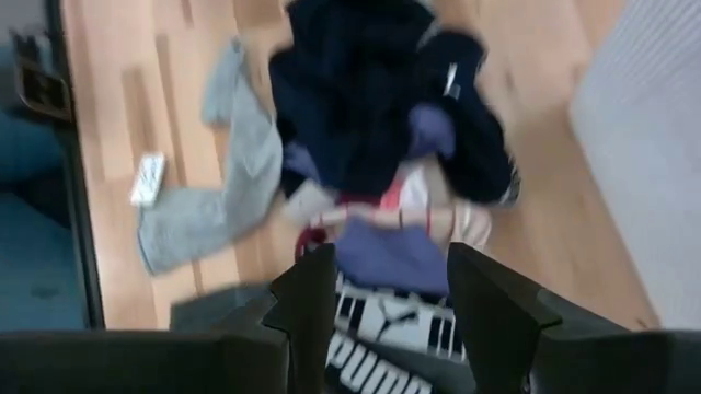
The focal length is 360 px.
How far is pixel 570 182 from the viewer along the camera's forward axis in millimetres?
296

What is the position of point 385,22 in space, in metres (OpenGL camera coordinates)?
(0.023, 0.141, -0.283)

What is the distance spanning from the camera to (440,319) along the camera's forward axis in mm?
245

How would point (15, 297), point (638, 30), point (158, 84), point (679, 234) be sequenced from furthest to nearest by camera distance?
1. point (15, 297)
2. point (158, 84)
3. point (679, 234)
4. point (638, 30)

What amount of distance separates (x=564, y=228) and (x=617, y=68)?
13.4 cm

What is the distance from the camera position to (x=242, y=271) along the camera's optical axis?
327mm

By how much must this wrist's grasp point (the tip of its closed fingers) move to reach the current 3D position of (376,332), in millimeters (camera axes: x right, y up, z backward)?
(3, -71, -128)

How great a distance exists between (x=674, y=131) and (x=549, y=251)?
141 mm

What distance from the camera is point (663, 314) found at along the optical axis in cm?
27.4

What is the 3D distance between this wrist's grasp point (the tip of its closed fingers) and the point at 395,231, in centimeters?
16.3

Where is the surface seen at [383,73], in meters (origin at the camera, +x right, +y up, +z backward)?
(0.020, 0.092, -0.262)

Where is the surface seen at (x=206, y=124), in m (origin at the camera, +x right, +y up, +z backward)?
(-0.147, 0.073, -0.347)

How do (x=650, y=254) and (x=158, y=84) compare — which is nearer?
(x=650, y=254)

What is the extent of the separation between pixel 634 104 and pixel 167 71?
0.395 metres

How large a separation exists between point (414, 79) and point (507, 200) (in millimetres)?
113

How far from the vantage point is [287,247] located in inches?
12.74

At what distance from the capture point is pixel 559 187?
0.297 m

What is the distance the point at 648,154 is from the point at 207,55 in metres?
0.375

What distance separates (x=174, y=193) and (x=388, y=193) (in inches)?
8.12

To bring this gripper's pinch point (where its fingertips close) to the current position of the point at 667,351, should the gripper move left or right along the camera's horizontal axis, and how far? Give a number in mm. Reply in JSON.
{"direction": "right", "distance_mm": 23}

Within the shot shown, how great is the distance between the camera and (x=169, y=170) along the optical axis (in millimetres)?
347

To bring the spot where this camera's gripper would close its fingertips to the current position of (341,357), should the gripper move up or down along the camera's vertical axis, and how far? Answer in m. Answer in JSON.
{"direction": "down", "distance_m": 0.086}

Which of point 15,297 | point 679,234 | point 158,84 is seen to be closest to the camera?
point 679,234

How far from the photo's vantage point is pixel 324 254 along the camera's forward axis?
9.6 cm

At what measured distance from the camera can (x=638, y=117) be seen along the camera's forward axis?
20.4 centimetres

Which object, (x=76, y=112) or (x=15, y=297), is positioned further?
(x=15, y=297)
